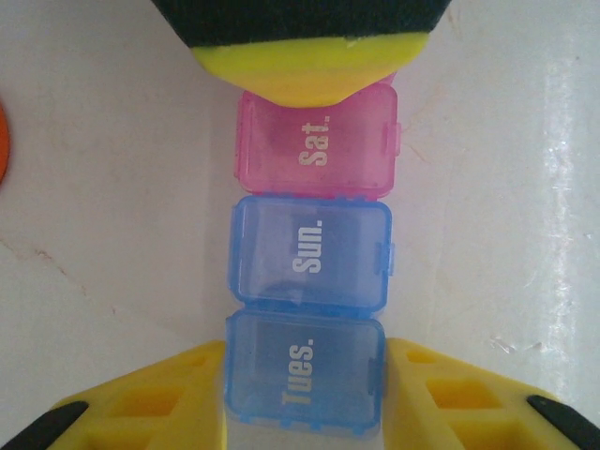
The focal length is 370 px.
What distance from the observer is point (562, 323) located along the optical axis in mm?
105

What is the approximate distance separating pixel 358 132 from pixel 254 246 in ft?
0.12

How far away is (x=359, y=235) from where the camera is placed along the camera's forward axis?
8.8 cm

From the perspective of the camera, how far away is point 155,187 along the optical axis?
118mm

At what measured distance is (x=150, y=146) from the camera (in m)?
0.12

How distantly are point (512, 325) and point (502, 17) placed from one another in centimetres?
9.0

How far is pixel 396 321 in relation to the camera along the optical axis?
4.31 inches

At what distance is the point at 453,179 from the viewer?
0.11m

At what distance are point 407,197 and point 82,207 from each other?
0.343ft

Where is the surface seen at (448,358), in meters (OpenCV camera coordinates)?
(0.033, 0.029, 0.080)

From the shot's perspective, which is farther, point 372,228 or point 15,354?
point 15,354

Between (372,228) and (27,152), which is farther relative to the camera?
(27,152)

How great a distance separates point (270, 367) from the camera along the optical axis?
0.295 ft

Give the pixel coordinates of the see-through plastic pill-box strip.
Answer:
(309,253)

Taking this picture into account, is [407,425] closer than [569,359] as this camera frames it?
Yes

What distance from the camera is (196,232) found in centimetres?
11.6

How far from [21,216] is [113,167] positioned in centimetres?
3.7

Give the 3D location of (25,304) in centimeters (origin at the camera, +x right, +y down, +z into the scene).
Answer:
(-9.2, 2.7, 12.2)
